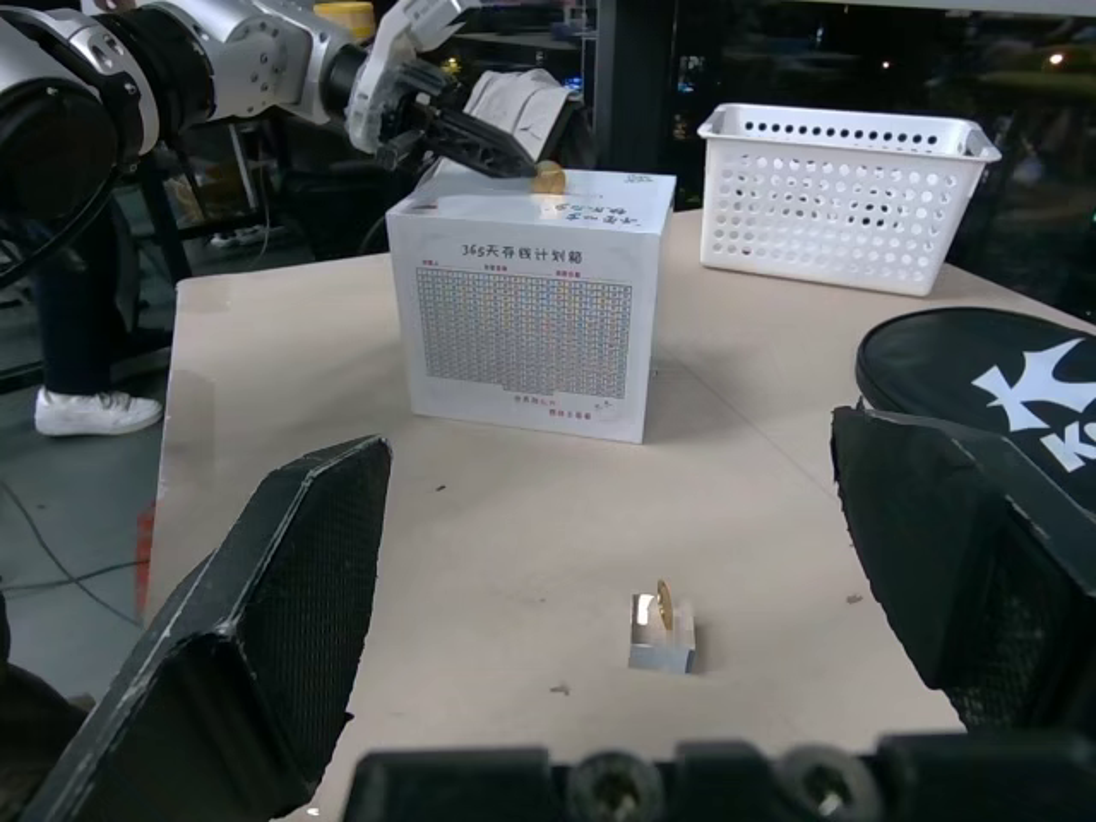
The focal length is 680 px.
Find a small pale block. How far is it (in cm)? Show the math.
Location: (660, 649)
Edges: (630, 632), (693, 634)
Span in the image = sqrt((693 - 630)**2 + (634 - 632)**2) = 63 px
Physical span ~ 2.8 cm
Depth = focal length * physical span / span in the image = 680 * 2.8 / 63 = 30.2 cm
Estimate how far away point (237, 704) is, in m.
0.062
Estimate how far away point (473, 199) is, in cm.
42.4
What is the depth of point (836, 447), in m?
0.101
